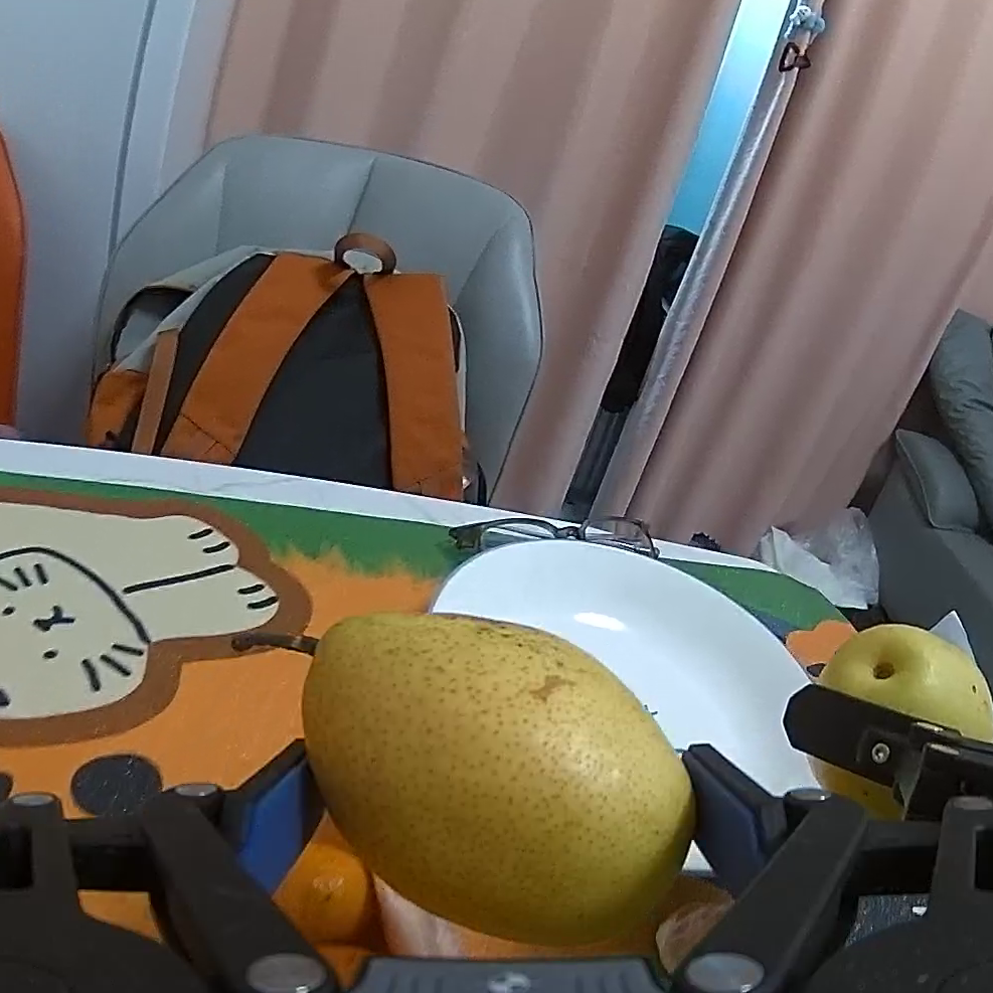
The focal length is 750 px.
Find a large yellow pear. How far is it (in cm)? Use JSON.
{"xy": [488, 767], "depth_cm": 11.0}
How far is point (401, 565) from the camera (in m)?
0.42
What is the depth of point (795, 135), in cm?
129.3
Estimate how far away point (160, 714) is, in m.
0.29
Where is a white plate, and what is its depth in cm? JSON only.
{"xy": [716, 680], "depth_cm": 39.3}
